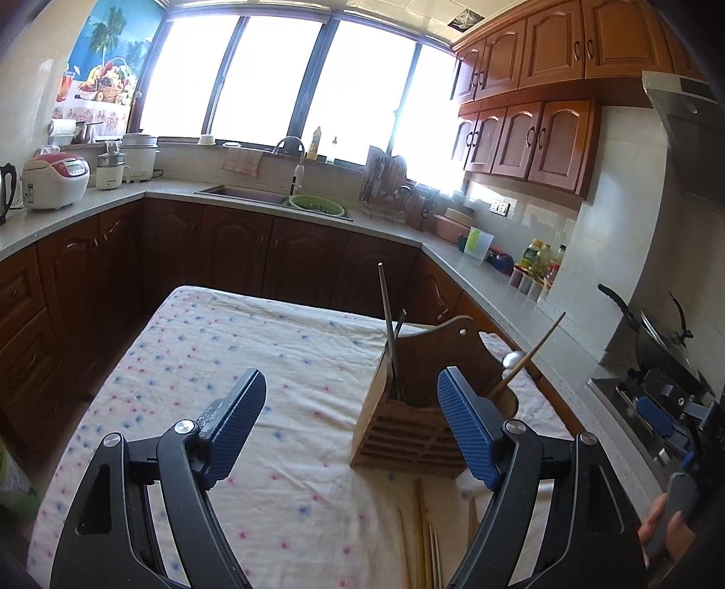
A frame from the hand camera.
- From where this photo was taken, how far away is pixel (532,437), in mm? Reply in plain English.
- The distance from the camera to pixel (532,437) is 63 mm.
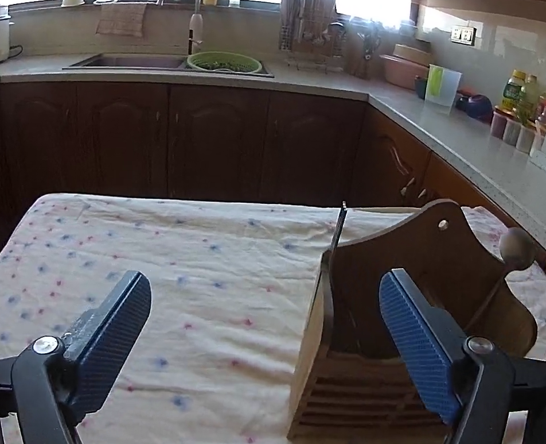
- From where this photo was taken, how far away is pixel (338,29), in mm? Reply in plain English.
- The distance from the camera to pixel (338,29) is 1364 mm.
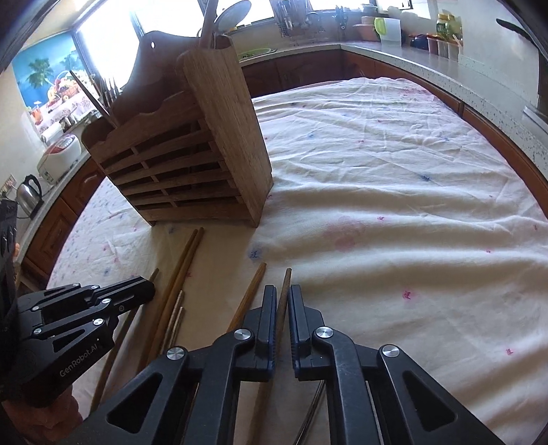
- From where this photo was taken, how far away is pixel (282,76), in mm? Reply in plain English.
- The distance from the camera to pixel (282,76) is 979 mm.
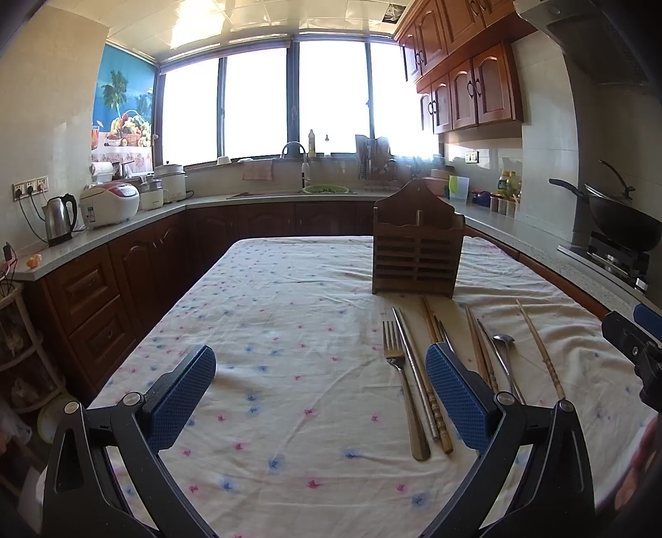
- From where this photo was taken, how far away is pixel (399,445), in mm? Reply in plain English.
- The distance from the camera to pixel (399,445) is 160 mm.
